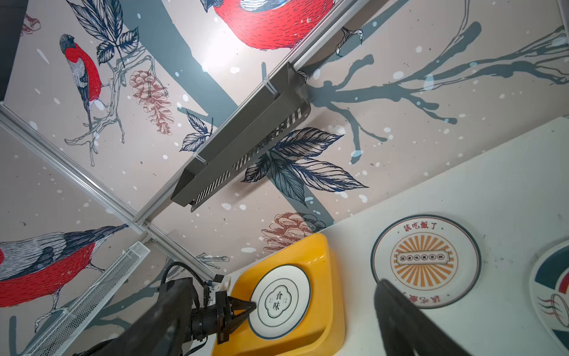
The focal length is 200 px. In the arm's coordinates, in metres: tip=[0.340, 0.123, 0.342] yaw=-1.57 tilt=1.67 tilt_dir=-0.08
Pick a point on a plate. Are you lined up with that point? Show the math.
Plate: at (425, 254)
Going straight down, the gripper lands: below the image
Offset right in the image ~ 0.097 m
Offset up in the image ~ 0.235 m
Image right, in the arm's axes = (cos(yaw), sin(yaw)) = (cos(-1.57), sin(-1.57)) = (0.001, -1.000)
Image up, in the arm's axes = (-sin(yaw), cos(yaw)) = (1.000, 0.001)
Move = offset right * image right + offset up * image up = 0.097 * (0.001, -1.000) + 0.235 * (1.000, 0.001) = (0.235, -0.097) m
New position = tip + move = (0.340, 0.123) + (0.235, -0.097) = (0.575, 0.026) m
Distance to move = sqrt(0.235**2 + (-0.097)**2) = 0.254 m
Lined up (within 0.02 m)? 0.254 >= 0.02, so no
